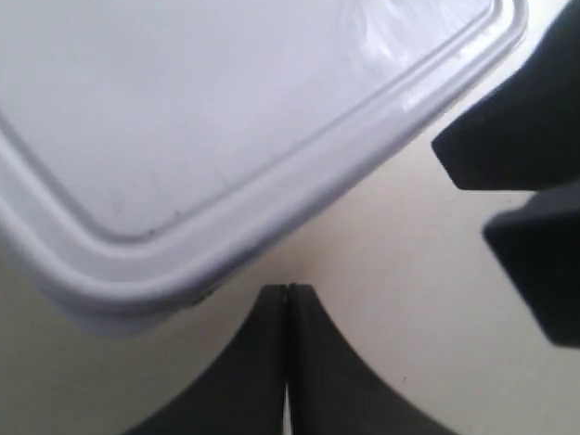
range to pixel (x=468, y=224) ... 20.4 centimetres.
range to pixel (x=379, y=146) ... 12.2 centimetres.
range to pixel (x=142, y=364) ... 14.8 centimetres.
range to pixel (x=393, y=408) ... 6.8 centimetres.
